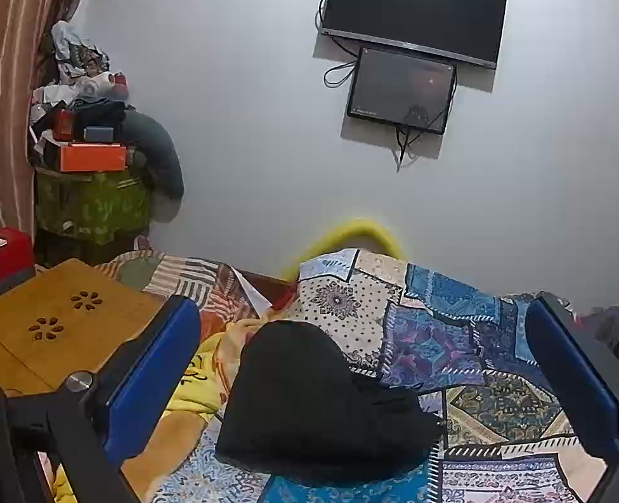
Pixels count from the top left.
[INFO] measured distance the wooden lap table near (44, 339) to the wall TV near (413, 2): 1.59 metres.
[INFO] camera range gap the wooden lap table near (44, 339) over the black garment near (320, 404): 0.13 metres.
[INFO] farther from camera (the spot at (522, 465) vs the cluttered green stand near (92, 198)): The cluttered green stand near (92, 198).
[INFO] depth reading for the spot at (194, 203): 1.74 metres.
